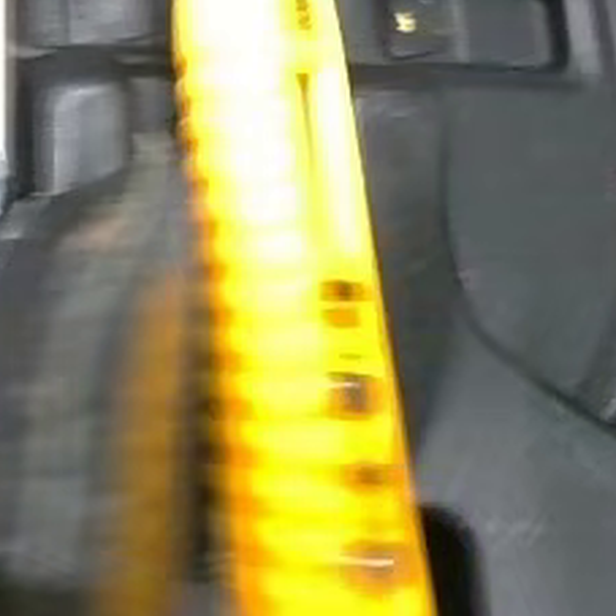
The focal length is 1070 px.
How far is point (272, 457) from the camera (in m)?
0.10
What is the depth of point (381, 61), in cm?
12.6
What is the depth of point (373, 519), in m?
0.10
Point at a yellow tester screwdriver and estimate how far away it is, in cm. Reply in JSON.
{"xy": [318, 506], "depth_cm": 9.5}
